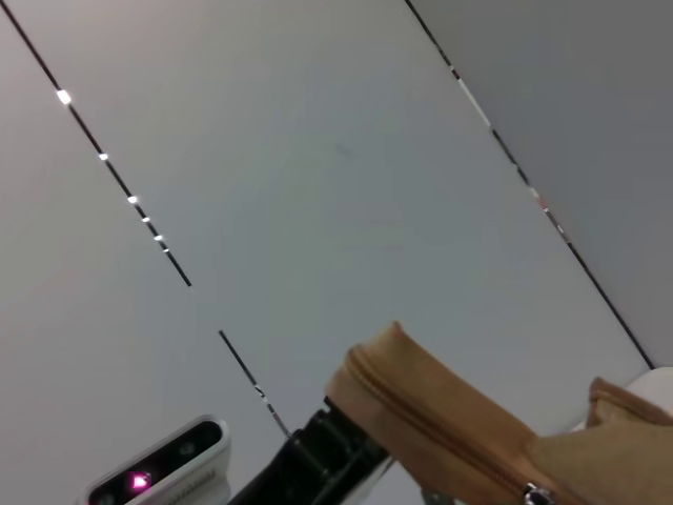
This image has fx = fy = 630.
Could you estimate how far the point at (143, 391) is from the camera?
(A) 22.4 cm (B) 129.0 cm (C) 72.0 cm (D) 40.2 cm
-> C
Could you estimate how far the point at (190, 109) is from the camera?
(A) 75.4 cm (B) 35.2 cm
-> A
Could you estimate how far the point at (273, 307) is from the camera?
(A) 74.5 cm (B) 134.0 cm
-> A
